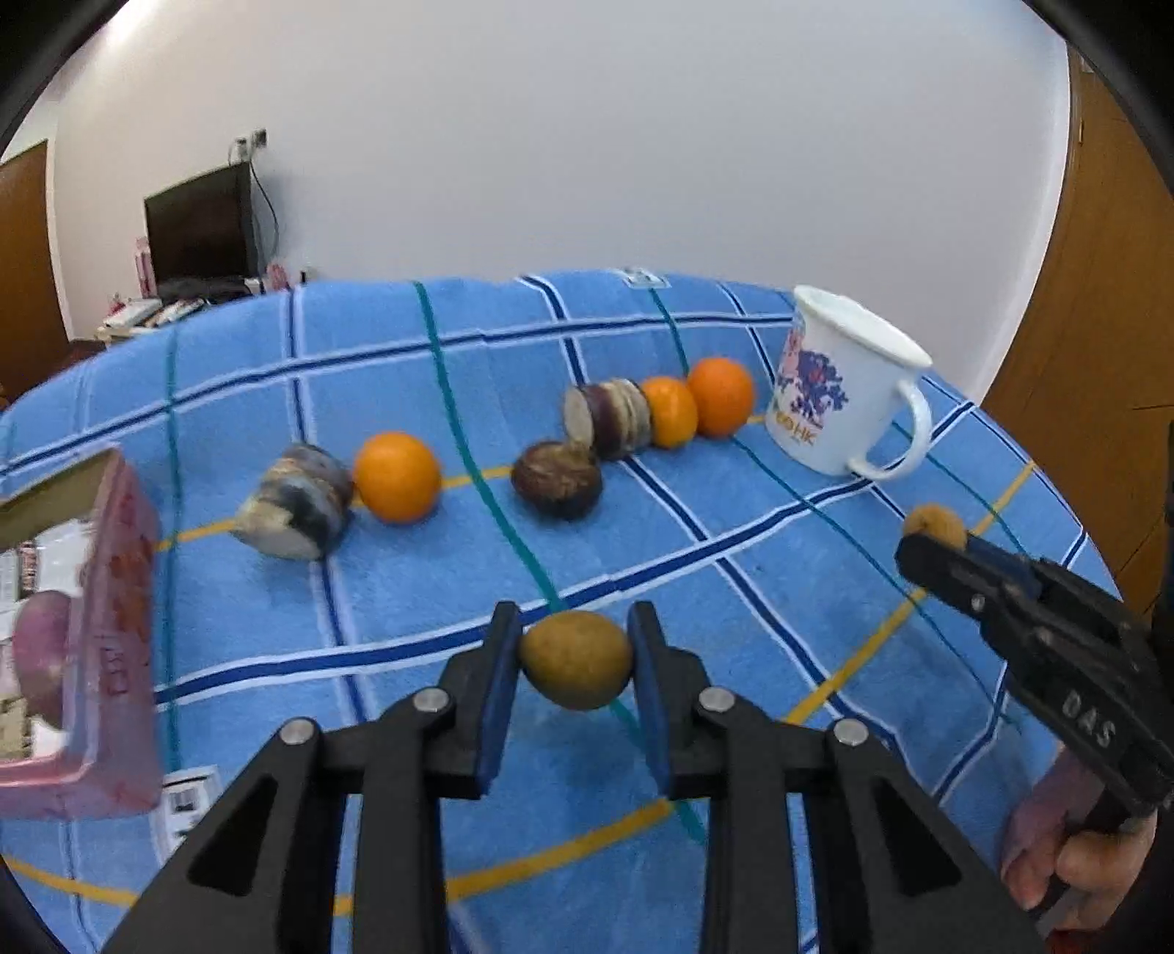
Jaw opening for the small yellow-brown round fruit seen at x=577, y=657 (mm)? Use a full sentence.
The span of the small yellow-brown round fruit seen at x=577, y=657 from edge to edge is 26 mm.

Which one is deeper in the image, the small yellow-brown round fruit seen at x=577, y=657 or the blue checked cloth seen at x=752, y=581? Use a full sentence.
Between the small yellow-brown round fruit seen at x=577, y=657 and the blue checked cloth seen at x=752, y=581, the one that lies farther from the camera is the blue checked cloth.

